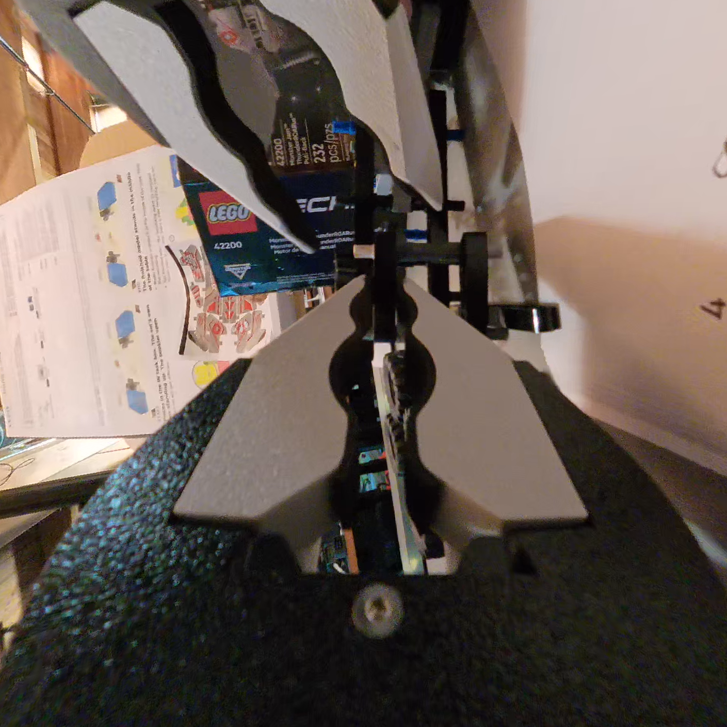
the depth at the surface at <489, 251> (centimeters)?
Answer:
Roughly 16.8 cm from the viewpoint.
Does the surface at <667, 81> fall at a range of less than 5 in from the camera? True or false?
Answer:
true
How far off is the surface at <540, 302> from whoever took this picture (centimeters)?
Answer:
I'd estimate 13.8 cm.
